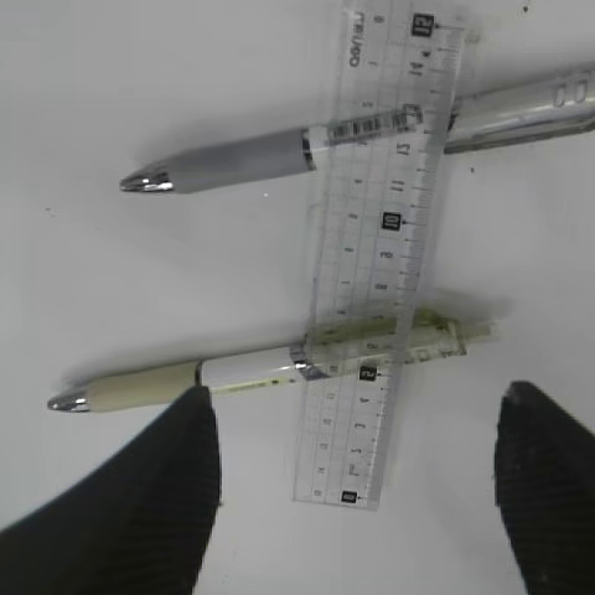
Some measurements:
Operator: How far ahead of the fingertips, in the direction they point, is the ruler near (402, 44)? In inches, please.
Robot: I'd say 2.6in.
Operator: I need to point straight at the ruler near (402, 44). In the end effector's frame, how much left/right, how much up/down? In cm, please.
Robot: Move 1.4cm to the right and 6.2cm up.
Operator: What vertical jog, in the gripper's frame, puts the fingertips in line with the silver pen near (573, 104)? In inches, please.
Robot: You'd move 1.9in up.
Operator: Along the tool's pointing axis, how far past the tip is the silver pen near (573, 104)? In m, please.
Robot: Roughly 0.058m.
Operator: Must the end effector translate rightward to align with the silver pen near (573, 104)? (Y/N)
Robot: Y
